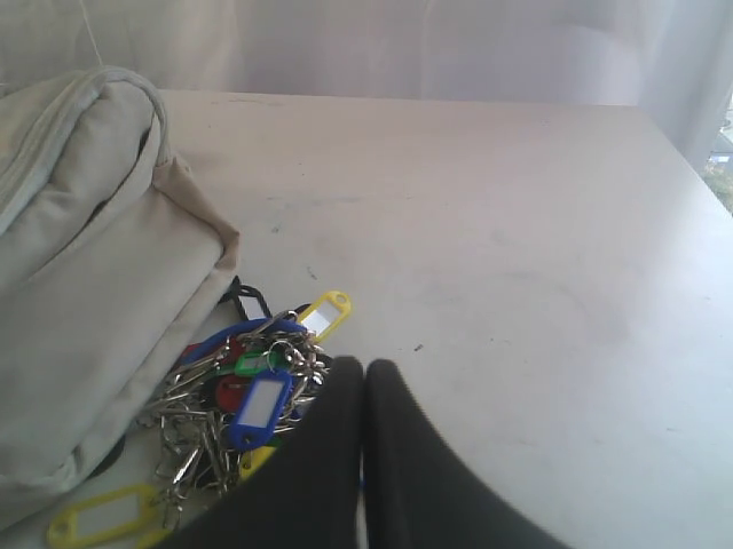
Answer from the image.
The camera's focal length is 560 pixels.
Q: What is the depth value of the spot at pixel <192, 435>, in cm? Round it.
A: 29 cm
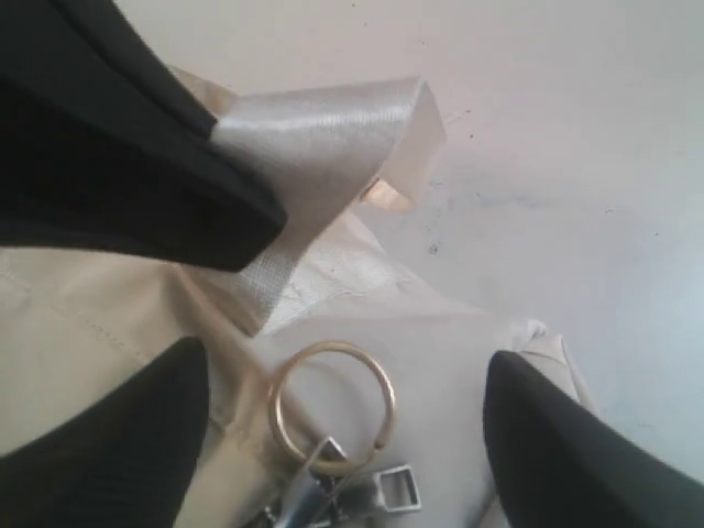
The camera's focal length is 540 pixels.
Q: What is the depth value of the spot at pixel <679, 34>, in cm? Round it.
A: 44 cm
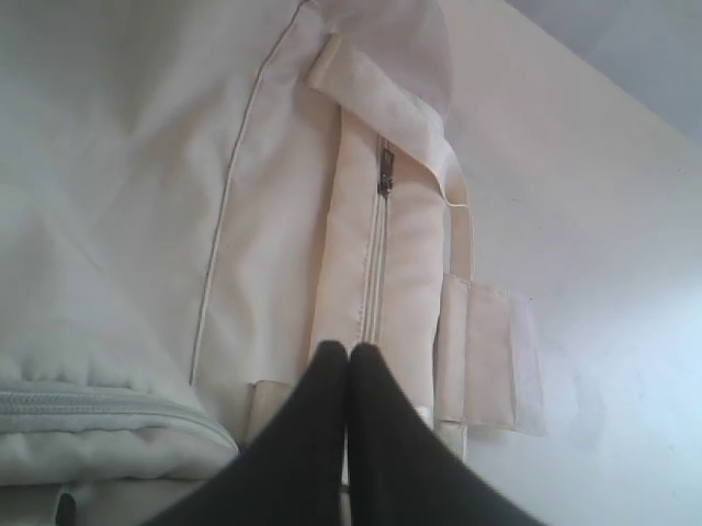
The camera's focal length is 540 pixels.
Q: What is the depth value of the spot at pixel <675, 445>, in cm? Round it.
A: 44 cm
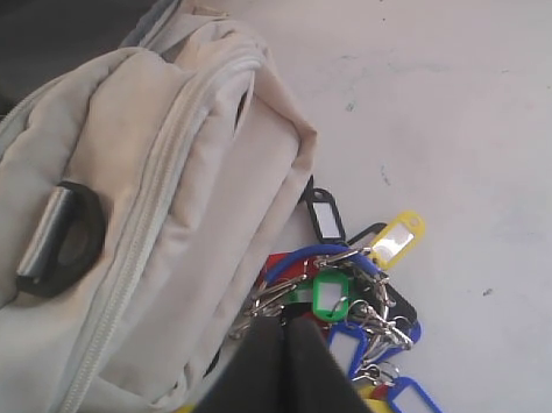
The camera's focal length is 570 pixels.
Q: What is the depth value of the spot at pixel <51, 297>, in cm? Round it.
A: 23 cm
